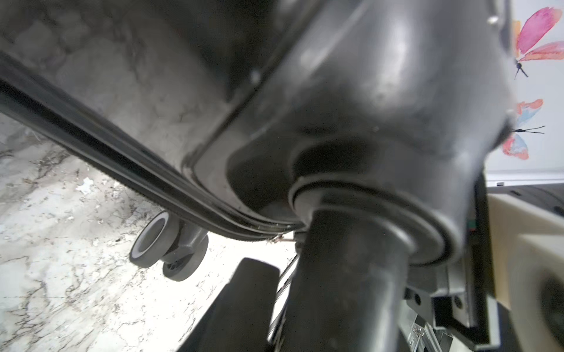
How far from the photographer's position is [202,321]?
62 mm

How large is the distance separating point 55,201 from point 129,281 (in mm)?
108

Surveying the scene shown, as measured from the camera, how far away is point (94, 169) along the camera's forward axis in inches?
8.34

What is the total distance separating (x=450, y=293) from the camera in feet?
0.351

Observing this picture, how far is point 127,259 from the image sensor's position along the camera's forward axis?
230 millimetres

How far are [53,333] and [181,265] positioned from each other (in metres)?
0.137

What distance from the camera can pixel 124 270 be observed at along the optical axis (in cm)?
22.8

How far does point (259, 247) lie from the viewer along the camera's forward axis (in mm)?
325

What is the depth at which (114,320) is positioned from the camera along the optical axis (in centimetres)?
22.5

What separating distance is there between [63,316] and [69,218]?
0.095 m

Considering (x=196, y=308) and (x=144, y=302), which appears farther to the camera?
(x=196, y=308)

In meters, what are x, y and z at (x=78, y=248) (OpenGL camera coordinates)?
(-0.216, -0.069, -0.206)

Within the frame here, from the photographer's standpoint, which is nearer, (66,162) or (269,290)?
(269,290)

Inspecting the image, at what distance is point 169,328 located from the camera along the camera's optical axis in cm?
25.6

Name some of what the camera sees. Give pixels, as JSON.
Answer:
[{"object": "zipper track", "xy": [129, 164]}, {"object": "thick wheel stem", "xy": [351, 289]}]

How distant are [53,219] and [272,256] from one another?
0.887 ft

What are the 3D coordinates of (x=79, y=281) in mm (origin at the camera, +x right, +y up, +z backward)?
(-216, -102, -208)

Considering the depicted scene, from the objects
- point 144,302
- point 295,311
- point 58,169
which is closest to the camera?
point 295,311
